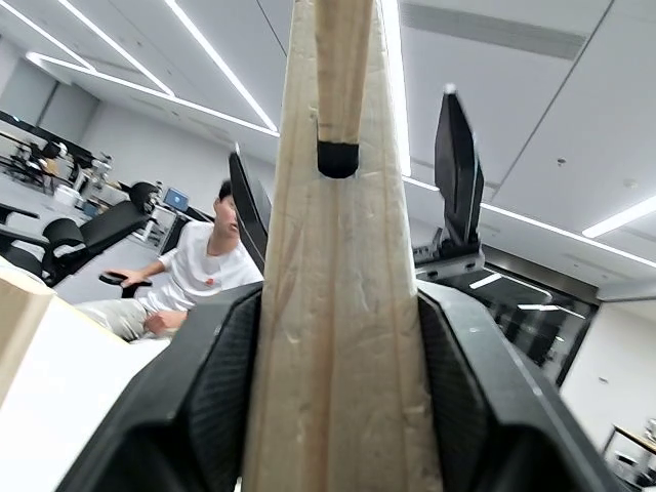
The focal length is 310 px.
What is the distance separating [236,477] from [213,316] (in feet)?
0.112

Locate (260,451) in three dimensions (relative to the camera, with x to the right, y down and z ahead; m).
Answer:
(-0.016, 0.039, 0.066)

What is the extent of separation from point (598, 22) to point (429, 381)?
7.338 feet

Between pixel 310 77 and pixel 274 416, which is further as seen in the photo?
pixel 310 77

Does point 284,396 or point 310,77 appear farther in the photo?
point 310,77

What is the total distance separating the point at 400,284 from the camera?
7.9cm

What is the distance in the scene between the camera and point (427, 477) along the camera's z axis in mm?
63

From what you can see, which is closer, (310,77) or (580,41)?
(310,77)

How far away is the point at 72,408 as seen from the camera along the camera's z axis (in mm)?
412

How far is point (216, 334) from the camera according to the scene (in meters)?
0.061

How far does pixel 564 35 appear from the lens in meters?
1.608

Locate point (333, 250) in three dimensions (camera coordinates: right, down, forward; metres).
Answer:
(0.000, -0.005, 0.083)

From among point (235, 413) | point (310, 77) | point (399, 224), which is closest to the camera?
point (235, 413)

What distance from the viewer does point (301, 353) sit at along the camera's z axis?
0.238ft

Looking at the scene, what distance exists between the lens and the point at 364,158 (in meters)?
0.094

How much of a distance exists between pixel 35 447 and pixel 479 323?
0.485 m

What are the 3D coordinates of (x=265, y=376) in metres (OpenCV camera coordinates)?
(-0.016, 0.025, 0.071)

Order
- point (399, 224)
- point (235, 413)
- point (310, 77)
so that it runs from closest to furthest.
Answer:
point (235, 413), point (399, 224), point (310, 77)

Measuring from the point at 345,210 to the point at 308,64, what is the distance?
0.064m

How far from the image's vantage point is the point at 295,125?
0.100m

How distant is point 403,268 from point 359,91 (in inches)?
1.78

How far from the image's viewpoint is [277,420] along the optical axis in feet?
0.222
